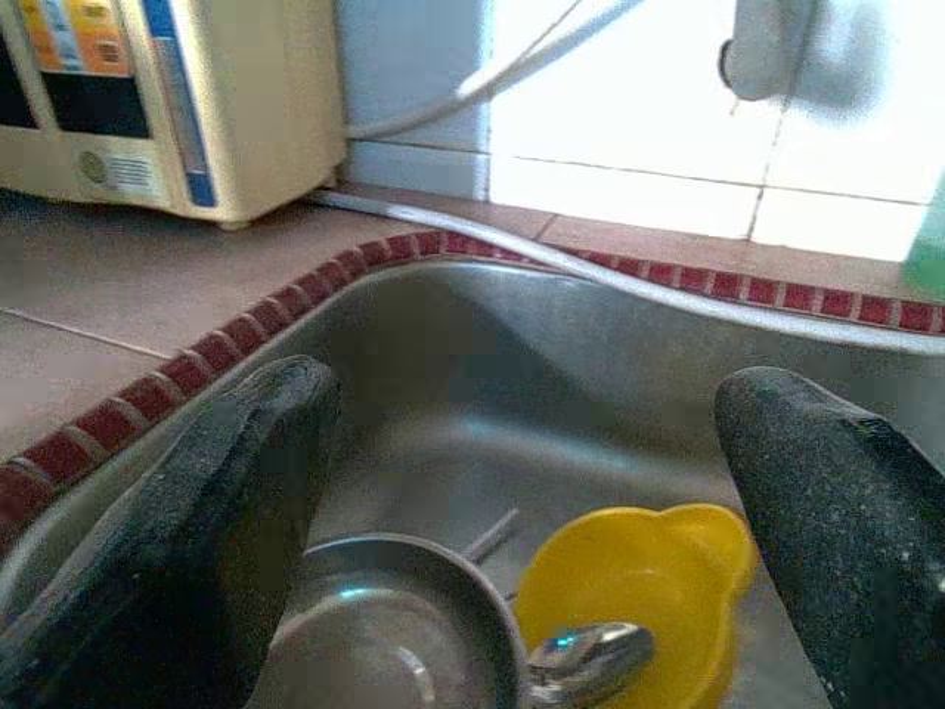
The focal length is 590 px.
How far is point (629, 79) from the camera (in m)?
0.380
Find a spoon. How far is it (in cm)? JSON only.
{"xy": [585, 658], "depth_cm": 26.6}
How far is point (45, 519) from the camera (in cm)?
19.9
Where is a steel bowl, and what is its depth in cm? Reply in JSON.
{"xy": [383, 634], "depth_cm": 30.5}
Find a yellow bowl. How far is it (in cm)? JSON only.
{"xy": [634, 591], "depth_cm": 28.8}
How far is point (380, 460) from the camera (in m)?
0.398
